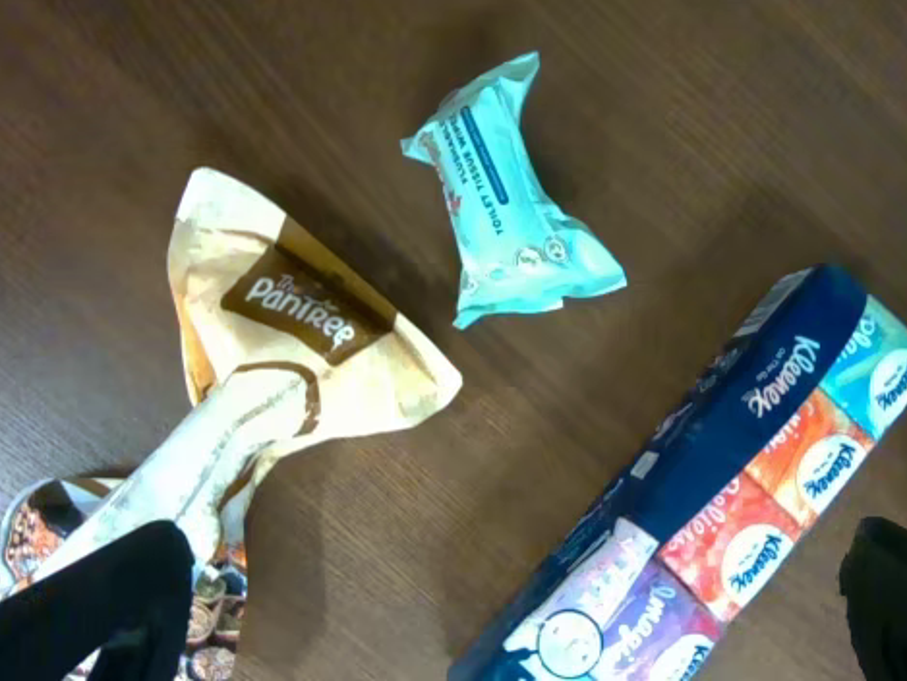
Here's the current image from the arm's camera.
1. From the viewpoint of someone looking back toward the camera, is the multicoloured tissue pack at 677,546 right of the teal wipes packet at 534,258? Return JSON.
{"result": "no"}
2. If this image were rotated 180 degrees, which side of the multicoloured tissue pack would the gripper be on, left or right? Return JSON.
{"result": "right"}
